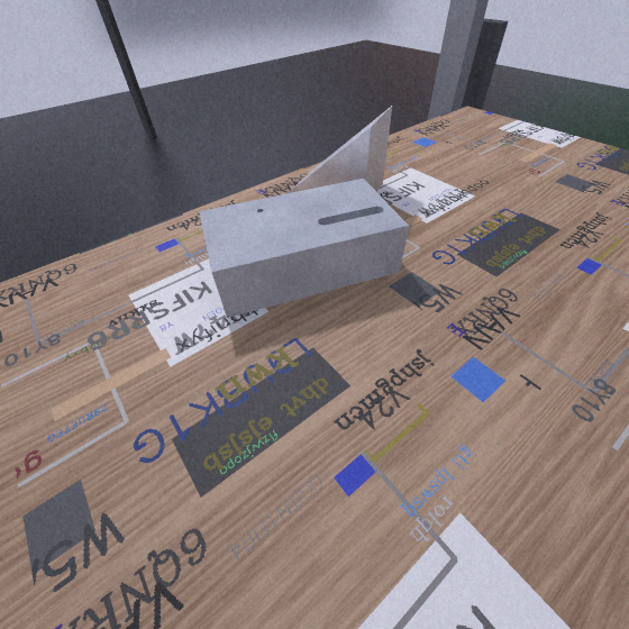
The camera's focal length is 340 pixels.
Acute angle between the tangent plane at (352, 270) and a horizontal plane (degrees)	90
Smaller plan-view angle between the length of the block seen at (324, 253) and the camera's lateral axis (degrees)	19
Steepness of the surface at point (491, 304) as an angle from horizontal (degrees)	0
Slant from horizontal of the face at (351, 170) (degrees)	90
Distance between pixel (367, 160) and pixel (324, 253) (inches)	7.3
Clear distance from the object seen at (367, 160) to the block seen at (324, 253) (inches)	1.4
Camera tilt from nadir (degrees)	42
